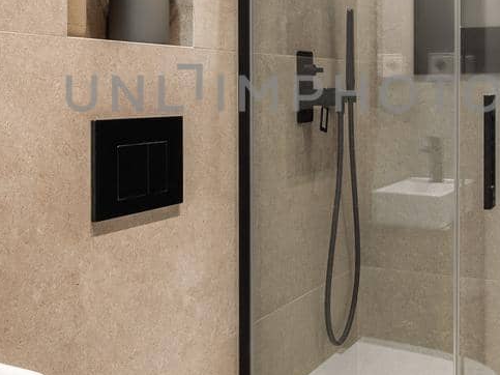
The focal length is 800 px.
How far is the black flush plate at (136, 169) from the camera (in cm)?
151.9
